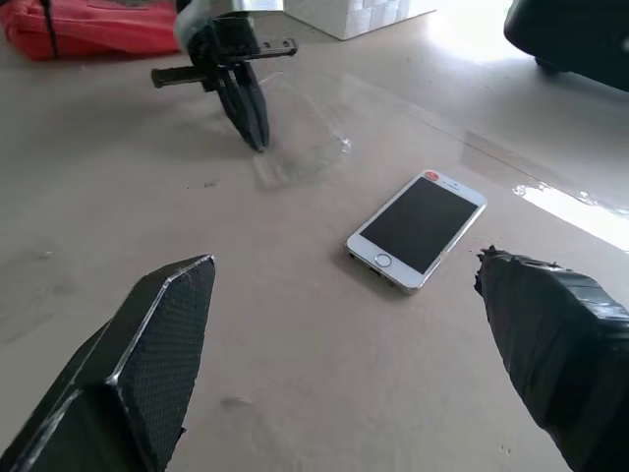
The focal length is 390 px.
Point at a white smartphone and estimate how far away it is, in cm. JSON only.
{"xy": [403, 241], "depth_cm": 26.7}
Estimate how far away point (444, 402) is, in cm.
19.7
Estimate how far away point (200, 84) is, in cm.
41.0
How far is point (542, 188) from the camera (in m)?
0.327
